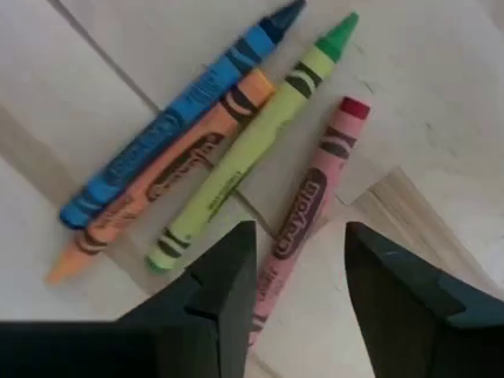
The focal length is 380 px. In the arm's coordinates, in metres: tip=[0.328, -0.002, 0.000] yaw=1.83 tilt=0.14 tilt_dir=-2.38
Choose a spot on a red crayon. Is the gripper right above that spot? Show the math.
Red crayon: pixel (305, 210)
Going straight down, the gripper lands at: (310, 231)
Error right in the image ≈ -0.001 m
Error up in the image ≈ 0.007 m
Image right, in the arm's axes = (cos(yaw), sin(yaw)) = (cos(1.83), sin(1.83)) = (-0.256, 0.967)
Image up, in the arm's axes = (-sin(yaw), cos(yaw)) = (-0.967, -0.256)
Move = error right · image right + error up · image up = -0.001 · (-0.256, 0.967) + 0.007 · (-0.967, -0.256) = (-0.007, -0.003) m
New position = tip + move = (0.328, -0.002) + (-0.007, -0.003) = (0.321, -0.005) m
Length of the move = √((-0.007)² + (-0.003)²) = 0.008 m
Lined up (within 0.02 m)? 0.008 < 0.02, so yes
